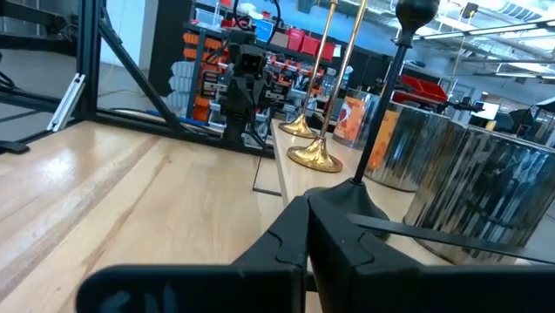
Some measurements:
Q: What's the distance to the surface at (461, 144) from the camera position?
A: roughly 18.8 cm
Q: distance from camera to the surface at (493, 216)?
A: roughly 17.5 cm
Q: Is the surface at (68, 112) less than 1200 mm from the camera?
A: yes
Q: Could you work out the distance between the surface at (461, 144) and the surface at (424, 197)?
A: roughly 4.8 cm
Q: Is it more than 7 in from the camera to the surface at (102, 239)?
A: yes
